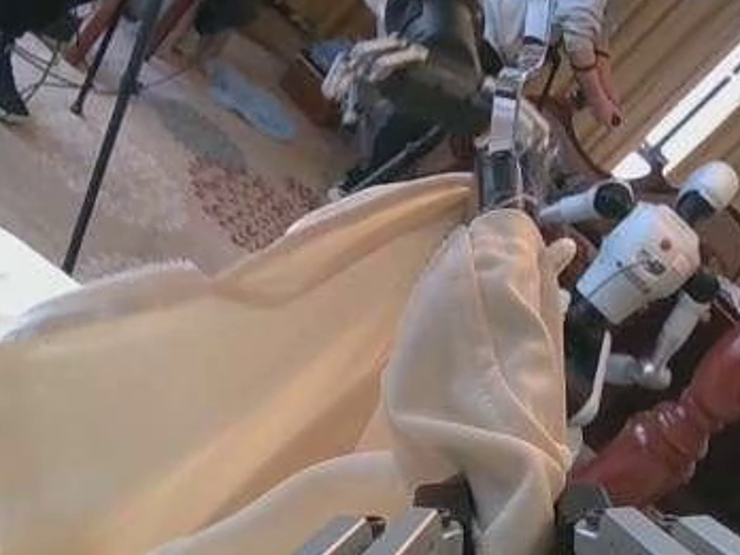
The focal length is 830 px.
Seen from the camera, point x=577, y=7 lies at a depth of 2.77 m.
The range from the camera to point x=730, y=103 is 4.82 m.
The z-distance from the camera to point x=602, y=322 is 2.66 m.
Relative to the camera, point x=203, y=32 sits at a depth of 3.33 m.
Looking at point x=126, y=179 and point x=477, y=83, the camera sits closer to point x=477, y=83.
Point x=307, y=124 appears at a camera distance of 3.91 m.
